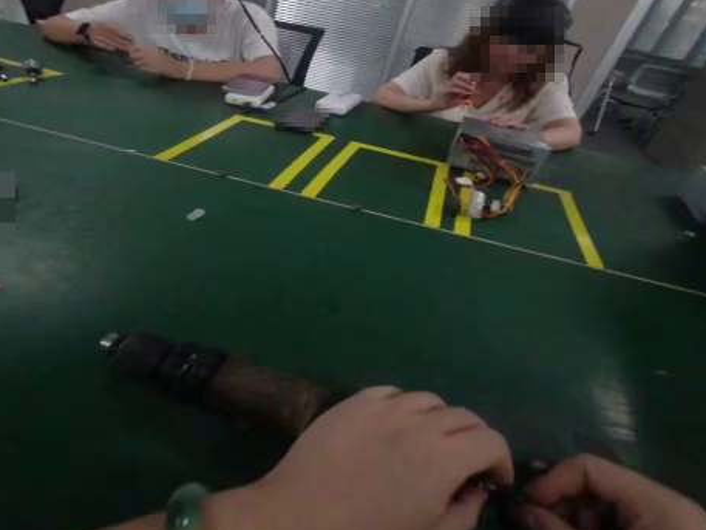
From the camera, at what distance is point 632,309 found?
22.35 inches

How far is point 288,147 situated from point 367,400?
57.2 cm

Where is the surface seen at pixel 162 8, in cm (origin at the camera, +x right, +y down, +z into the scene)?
(-47.7, -82.7, 99.4)

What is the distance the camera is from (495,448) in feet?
1.054

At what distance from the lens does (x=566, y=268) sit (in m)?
0.621

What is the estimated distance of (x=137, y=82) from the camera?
0.921 m

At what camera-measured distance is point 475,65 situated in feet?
3.449

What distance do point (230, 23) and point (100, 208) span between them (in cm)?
87.2

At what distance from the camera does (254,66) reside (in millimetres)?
966

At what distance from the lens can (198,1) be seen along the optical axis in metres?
0.980

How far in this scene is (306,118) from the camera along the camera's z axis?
0.891 metres

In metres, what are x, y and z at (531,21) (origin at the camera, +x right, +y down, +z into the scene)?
(0.407, -0.710, 0.911)

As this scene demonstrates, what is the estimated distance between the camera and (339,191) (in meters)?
0.663

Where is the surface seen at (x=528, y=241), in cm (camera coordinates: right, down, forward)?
(23.7, -4.6, 65.8)
